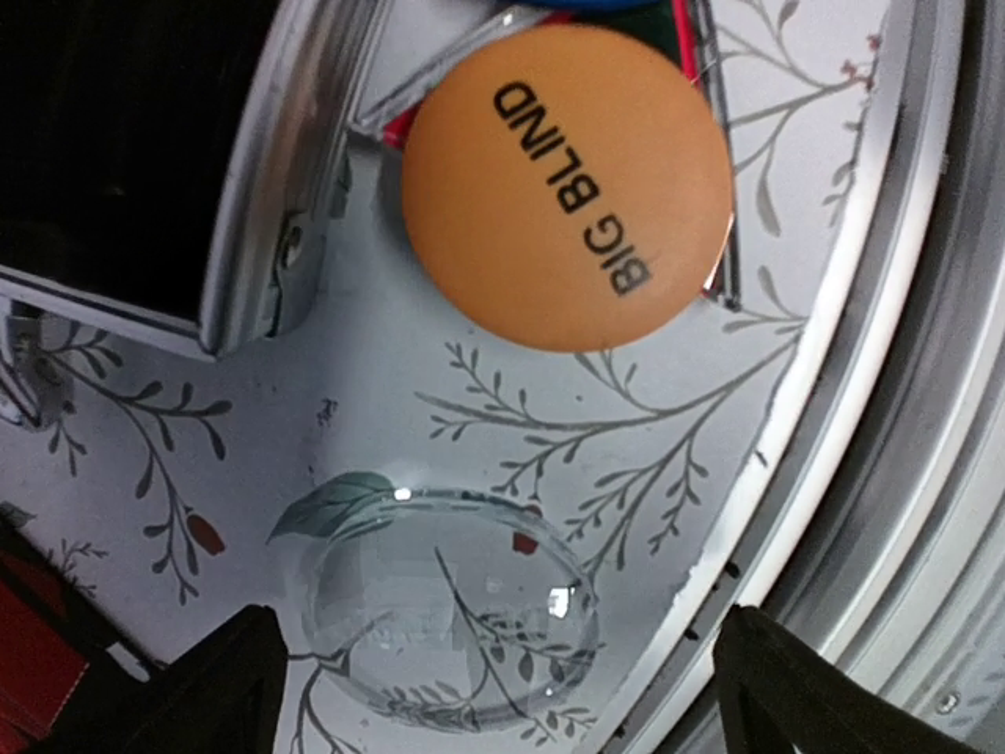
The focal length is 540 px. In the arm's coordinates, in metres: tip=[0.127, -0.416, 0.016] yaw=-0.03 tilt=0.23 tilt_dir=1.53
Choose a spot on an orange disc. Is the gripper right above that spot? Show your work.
Orange disc: at (567, 181)
Going straight down, the gripper lands at: (500, 609)
Error right in the image: about 0.010 m
Error up in the image: about 0.081 m
Image right, in the arm's axes = (cos(yaw), sin(yaw)) = (cos(-0.03), sin(-0.03)) = (1.000, -0.030)
Image up, in the arm's axes = (-sin(yaw), cos(yaw)) = (0.030, 1.000)
Move = error right * image right + error up * image up = 0.010 * (1.000, -0.030) + 0.081 * (0.030, 1.000) = (0.012, 0.081) m
New position = tip + move = (0.127, -0.416) + (0.012, 0.081) = (0.139, -0.335) m
Distance to move = sqrt(0.012^2 + 0.081^2) = 0.082 m
Lined up (within 0.02 m)? 0.082 >= 0.02, so no
